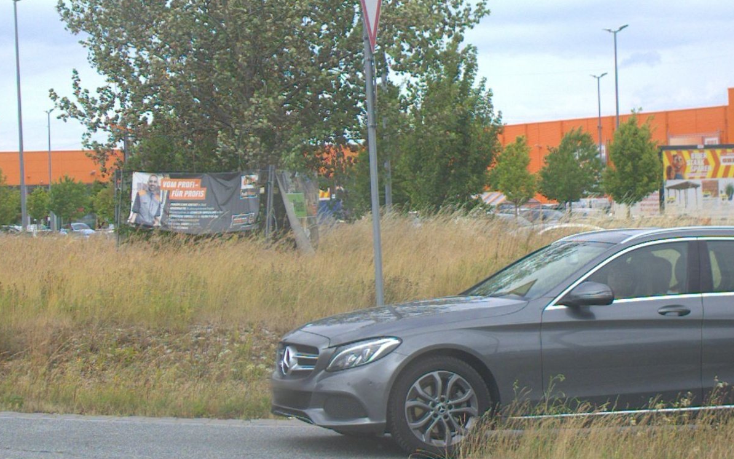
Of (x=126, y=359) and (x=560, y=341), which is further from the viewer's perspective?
(x=126, y=359)

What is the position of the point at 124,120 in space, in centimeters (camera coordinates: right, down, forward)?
(-388, -173, 3349)

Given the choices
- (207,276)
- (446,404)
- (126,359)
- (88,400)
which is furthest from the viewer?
(207,276)

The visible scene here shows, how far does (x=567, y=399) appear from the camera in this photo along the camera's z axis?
37.0ft

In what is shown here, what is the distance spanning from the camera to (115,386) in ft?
56.8

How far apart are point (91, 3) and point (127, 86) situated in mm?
1668

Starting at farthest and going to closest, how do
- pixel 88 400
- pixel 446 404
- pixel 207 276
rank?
pixel 207 276
pixel 88 400
pixel 446 404

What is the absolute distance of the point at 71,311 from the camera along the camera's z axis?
2140 centimetres

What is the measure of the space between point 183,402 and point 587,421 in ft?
20.9

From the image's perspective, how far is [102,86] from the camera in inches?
1391

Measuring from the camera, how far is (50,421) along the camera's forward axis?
1567 centimetres

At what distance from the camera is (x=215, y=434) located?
1501 cm

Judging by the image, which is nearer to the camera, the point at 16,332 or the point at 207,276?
the point at 16,332

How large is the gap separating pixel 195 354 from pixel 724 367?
7699 mm

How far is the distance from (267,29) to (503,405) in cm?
1964

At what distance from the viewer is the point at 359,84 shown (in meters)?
35.0

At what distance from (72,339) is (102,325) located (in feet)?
1.37

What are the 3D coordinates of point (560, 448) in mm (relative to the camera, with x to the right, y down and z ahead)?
(998, 1125, 10955)

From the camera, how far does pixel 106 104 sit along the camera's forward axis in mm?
34985

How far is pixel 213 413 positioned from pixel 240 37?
59.0ft

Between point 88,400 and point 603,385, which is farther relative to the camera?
point 88,400

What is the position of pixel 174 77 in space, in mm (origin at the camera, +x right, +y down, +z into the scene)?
(-2950, -2327, 32235)

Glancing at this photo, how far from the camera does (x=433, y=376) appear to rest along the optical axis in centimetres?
1308
